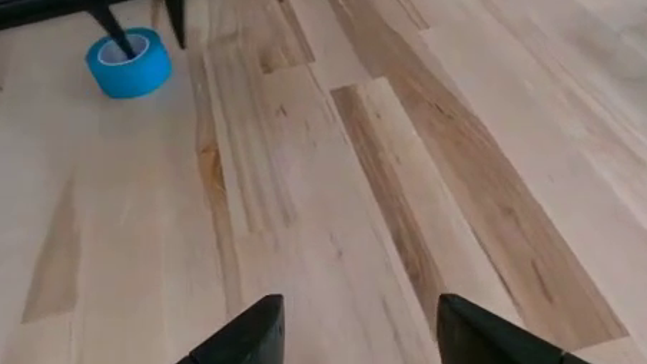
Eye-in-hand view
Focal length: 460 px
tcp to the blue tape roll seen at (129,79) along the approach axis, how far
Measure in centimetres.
Approx. 28.0 cm.
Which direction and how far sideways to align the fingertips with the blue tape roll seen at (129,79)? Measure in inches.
Left 6.4 in.
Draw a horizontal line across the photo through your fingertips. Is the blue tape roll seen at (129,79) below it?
No.
